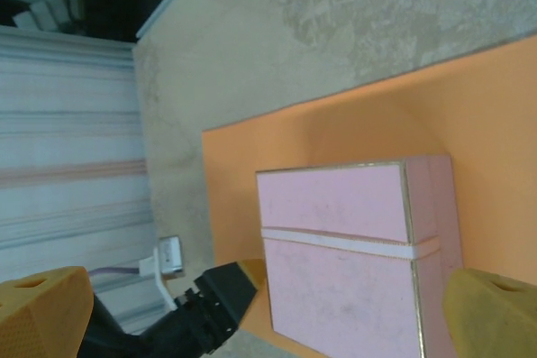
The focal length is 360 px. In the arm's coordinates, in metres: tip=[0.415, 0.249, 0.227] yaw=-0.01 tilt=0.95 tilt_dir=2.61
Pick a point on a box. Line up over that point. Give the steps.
Box: at (348, 248)
Spot straight below the gripper: (524, 198)
Gap right in the picture: about -0.085 m
Gap up in the picture: about -0.040 m
Picture right, in the arm's axes = (cos(yaw), sin(yaw)) = (cos(-0.01), sin(-0.01)) = (1.000, -0.010)
Picture up, in the arm's axes = (-sin(yaw), cos(yaw)) = (0.010, 1.000)
Move = gap right * picture right + gap up * picture up = -0.085 * (1.000, -0.010) + (-0.040) * (0.010, 1.000) = (-0.085, -0.039) m
Target = tip + move = (0.415, 0.249) + (-0.085, -0.039) = (0.330, 0.210) m
Length of the move = sqrt((-0.085)^2 + (-0.039)^2) = 0.094 m
Lined up to begin with (within 0.02 m)? 0.094 >= 0.02, so no
